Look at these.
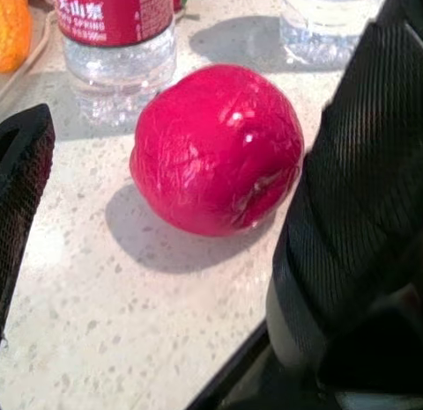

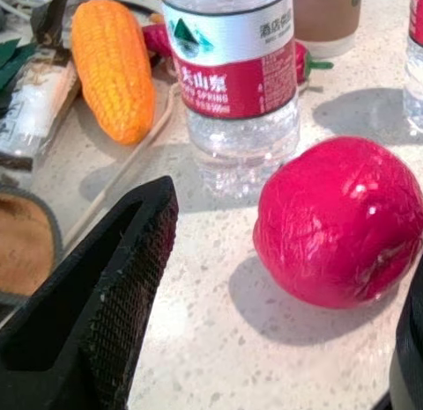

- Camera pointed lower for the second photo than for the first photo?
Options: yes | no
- no
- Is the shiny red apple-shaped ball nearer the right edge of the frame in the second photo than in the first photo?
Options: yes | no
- yes
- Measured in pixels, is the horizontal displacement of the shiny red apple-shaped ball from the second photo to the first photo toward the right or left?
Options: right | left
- left
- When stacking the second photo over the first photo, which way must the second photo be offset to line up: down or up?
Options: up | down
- up
